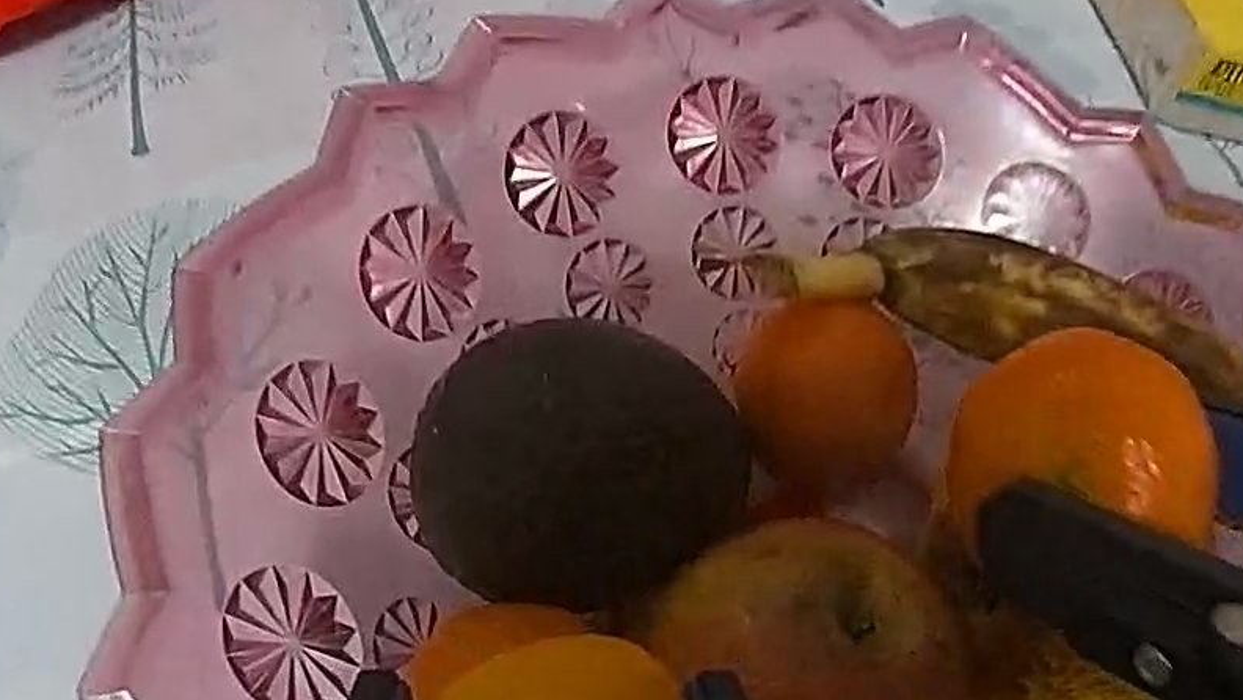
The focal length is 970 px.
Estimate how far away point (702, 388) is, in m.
0.18
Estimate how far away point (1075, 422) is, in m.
0.12
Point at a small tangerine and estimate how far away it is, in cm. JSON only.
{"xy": [826, 382], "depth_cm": 19.8}
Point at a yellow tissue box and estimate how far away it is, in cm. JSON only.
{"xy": [1242, 38], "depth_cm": 26.1}
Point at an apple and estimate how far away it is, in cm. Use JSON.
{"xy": [829, 650], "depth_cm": 15.5}
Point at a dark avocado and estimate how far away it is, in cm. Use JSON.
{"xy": [575, 463], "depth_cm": 16.6}
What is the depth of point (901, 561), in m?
0.17
